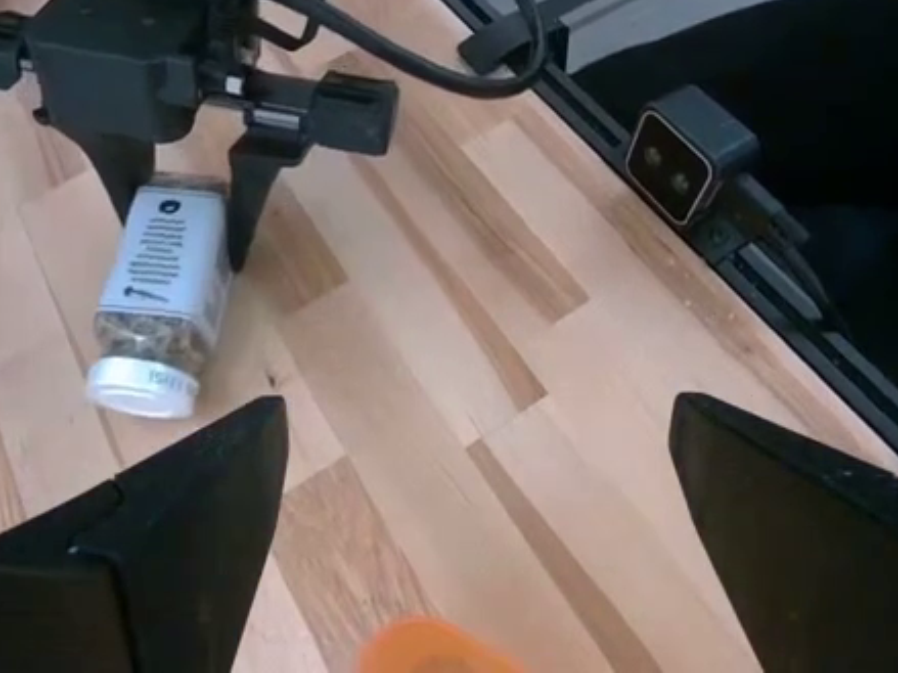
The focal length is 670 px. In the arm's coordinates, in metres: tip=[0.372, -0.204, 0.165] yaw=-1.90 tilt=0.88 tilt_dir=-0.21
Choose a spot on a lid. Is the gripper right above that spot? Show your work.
Lid: pixel (142, 387)
Going straight down, the gripper lands at: (521, 580)
Gap right in the picture ~ -0.147 m
Gap up in the picture ~ 0.069 m
Picture right, in the arm's axes = (cos(yaw), sin(yaw)) = (cos(-1.90), sin(-1.90)) = (-0.323, -0.946)
Picture up, in the arm's axes = (-sin(yaw), cos(yaw)) = (0.946, -0.323)
Move = gap right * picture right + gap up * picture up = -0.147 * (-0.323, -0.946) + 0.069 * (0.946, -0.323) = (0.113, 0.117) m
Goal = tip + move = (0.372, -0.204) + (0.113, 0.117) = (0.485, -0.087) m
Length of the move = sqrt(0.113**2 + 0.117**2) = 0.163 m
Lined up (within 0.02 m)? 0.163 >= 0.02, so no
